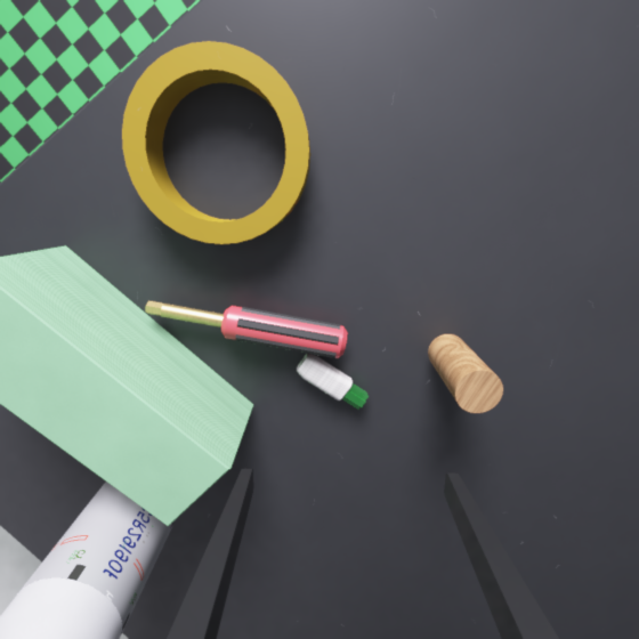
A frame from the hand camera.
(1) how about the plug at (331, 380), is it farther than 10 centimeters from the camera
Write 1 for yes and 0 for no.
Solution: 1
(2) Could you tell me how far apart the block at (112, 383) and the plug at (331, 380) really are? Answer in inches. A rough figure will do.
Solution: Around 5 inches
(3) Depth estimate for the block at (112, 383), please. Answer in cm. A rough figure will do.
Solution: Around 20 centimeters
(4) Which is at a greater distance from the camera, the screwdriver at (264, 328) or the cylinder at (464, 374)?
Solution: The screwdriver
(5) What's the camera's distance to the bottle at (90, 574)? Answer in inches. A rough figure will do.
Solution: Around 8 inches
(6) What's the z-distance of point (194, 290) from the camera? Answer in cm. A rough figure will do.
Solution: Around 26 centimeters
